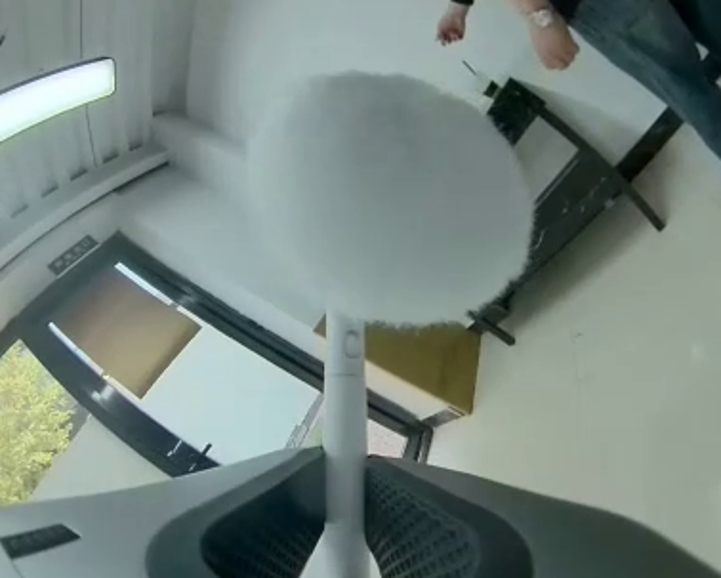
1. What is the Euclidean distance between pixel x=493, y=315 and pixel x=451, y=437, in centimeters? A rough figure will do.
84cm.
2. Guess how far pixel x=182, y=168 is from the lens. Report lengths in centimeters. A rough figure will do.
200cm.
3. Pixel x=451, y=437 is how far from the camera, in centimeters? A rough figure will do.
156cm.
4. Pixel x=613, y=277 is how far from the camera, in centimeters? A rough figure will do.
105cm.
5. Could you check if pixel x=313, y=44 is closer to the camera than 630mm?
No.
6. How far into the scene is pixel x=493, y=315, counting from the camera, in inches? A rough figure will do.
72in.
